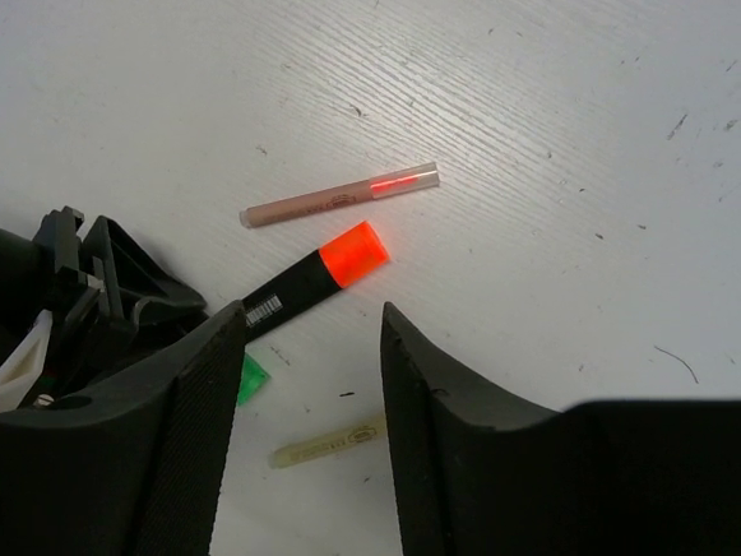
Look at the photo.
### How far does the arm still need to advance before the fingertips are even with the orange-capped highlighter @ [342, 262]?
about 9.5cm

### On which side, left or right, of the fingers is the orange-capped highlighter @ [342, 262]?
right

